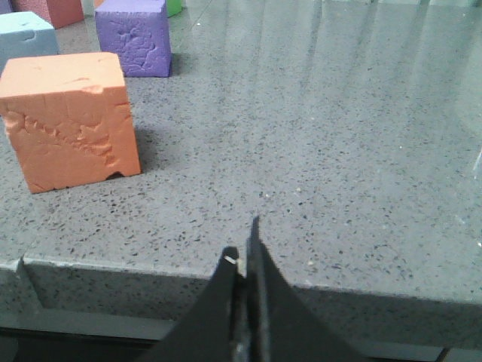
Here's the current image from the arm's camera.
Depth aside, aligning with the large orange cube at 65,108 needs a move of 4 inches to the left and 1 inch up.
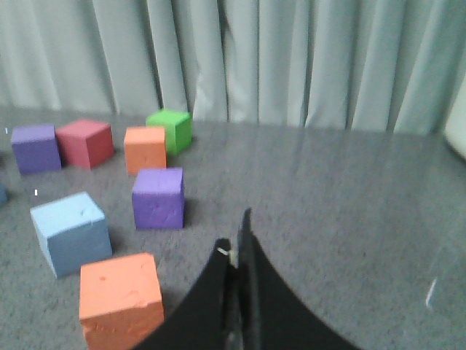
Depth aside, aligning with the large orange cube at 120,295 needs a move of 4 inches to the left and 5 inches down.
